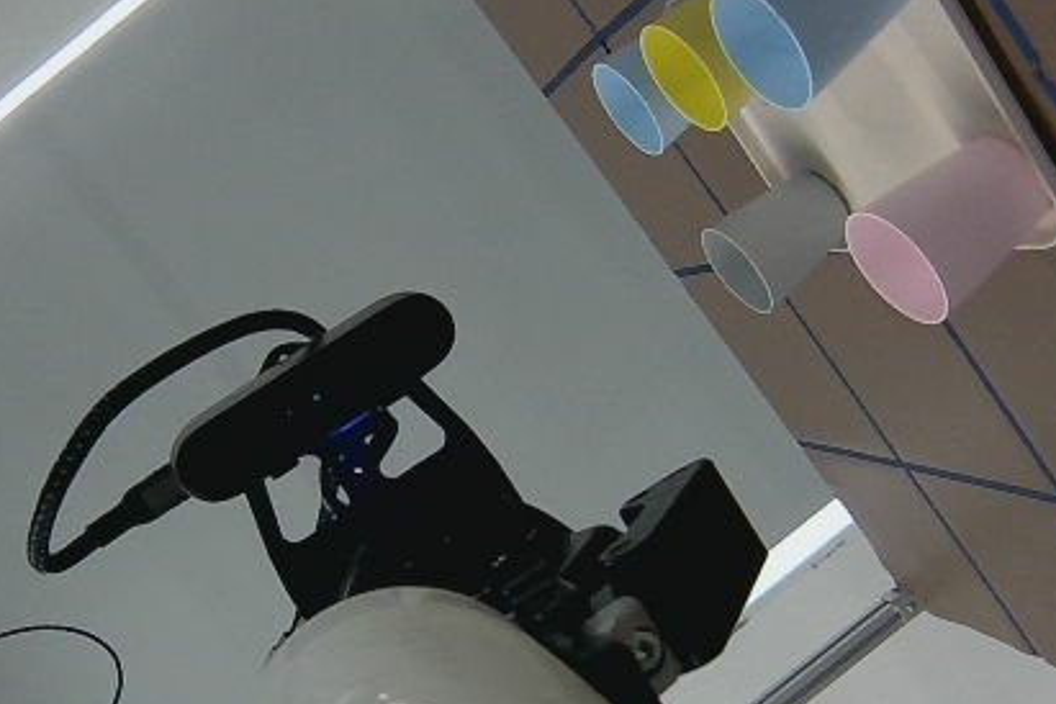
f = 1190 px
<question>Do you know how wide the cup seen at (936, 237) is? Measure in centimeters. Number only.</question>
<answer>6.6</answer>
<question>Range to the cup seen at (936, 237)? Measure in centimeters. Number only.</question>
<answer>61.8</answer>
